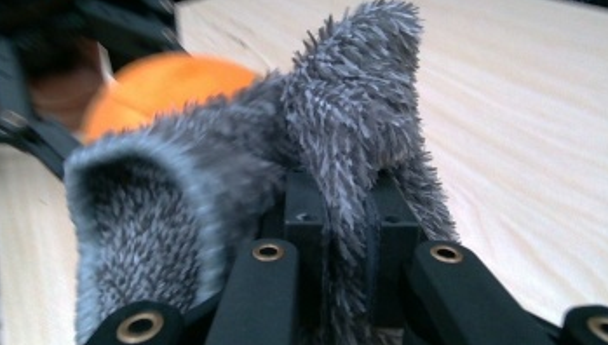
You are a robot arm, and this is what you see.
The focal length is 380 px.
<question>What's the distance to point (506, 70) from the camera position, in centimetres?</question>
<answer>I'd estimate 34 cm.</answer>
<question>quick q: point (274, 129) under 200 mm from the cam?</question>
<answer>yes</answer>
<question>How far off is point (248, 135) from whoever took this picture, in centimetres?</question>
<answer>The camera is 10 cm from point (248, 135).</answer>
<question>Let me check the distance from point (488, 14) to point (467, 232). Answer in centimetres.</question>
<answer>Around 32 cm.</answer>
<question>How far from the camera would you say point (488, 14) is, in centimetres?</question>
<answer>Depth: 43 cm.</answer>
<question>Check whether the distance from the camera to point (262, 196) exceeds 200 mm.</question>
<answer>no</answer>
